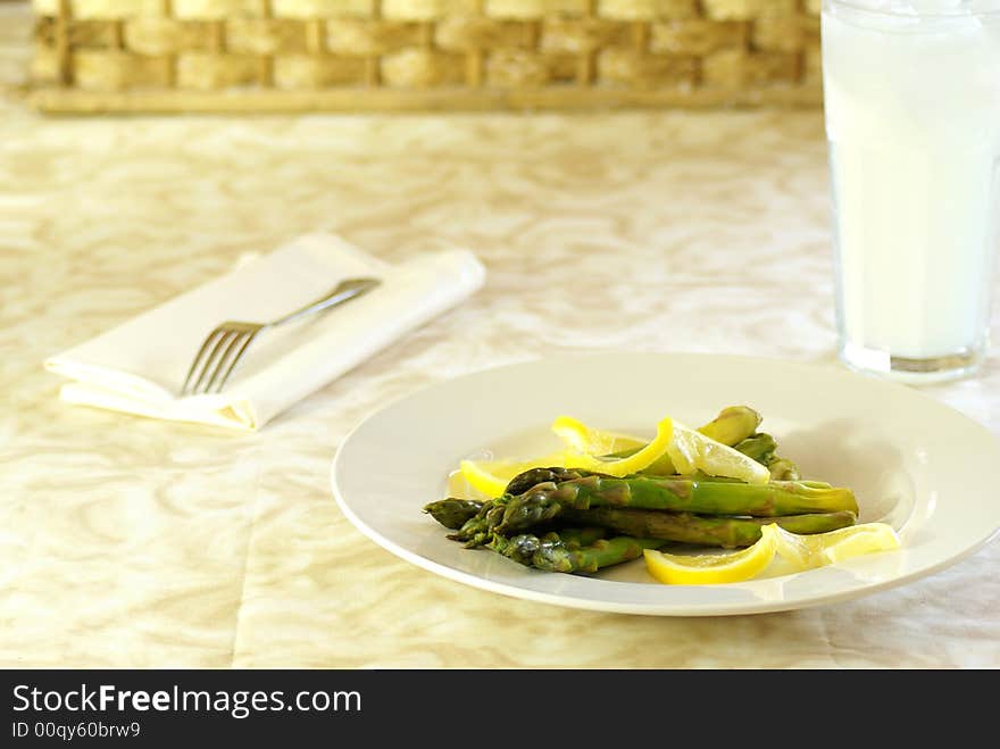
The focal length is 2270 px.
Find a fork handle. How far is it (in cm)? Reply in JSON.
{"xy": [331, 299], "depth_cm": 113.3}
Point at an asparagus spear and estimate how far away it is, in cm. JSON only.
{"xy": [669, 498], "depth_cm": 88.5}
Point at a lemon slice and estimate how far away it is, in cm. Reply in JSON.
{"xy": [767, 552], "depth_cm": 85.8}
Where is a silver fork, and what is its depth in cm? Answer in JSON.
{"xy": [244, 333], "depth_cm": 107.7}
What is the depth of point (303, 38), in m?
1.514
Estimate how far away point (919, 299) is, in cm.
104.7
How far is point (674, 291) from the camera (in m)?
1.197
